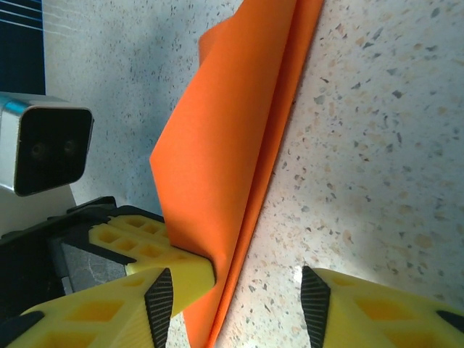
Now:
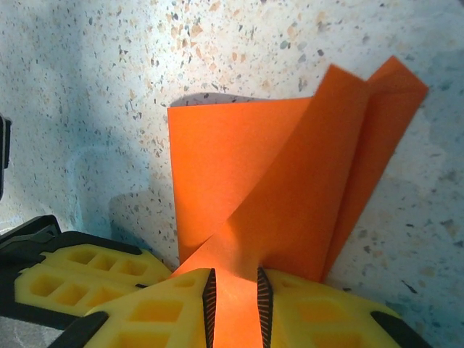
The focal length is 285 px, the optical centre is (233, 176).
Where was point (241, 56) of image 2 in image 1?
out of view
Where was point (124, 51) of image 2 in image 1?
[174, 8]
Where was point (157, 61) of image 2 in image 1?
[192, 5]
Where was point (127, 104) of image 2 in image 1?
[173, 42]
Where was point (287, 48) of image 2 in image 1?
out of view
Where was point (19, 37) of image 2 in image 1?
[111, 30]
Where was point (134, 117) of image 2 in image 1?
[176, 50]
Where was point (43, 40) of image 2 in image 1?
[126, 24]
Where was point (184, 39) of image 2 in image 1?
out of view
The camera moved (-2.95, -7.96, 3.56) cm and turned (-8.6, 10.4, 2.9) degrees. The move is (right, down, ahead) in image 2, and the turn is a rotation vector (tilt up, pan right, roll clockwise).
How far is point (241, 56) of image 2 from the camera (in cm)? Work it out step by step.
In image 1: out of view, so can't triangulate
Depth by eye ≈ 8.4 cm
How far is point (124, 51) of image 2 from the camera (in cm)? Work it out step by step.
In image 1: (174, 8)
Lens distortion: small
Corrected for the turn = (174, 8) rotated by (8.6, -10.4, -2.9) degrees = (95, -64)
Disparity in y = -64 - 51 = -115 px
Pixels from centre = -64 - 176 = -240 px
Depth = (focal length * move down - pixels from centre * move ahead) / disparity = (285 * (-7.96) - (-240) * 3.56) / (-115) = (-2268.6 - (-854.4)) / (-115) = -1414.2 / (-115) = 12.3 cm
